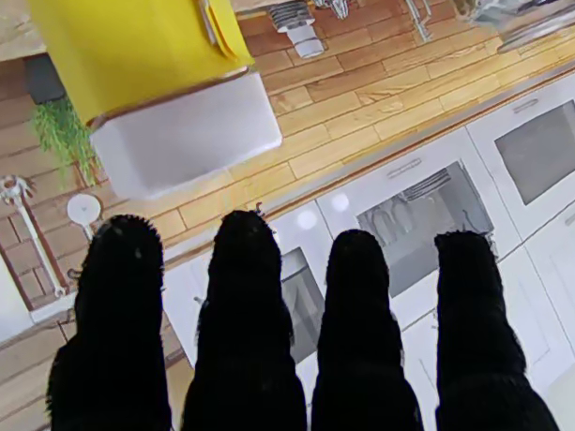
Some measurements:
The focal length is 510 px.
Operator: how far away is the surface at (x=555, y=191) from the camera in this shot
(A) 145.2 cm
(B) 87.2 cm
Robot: (B) 87.2 cm
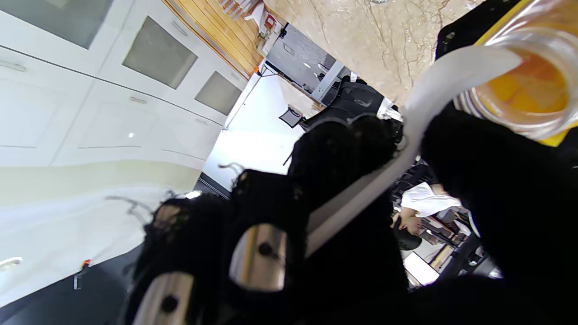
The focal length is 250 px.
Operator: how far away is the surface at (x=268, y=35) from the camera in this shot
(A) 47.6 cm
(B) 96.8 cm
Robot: (B) 96.8 cm
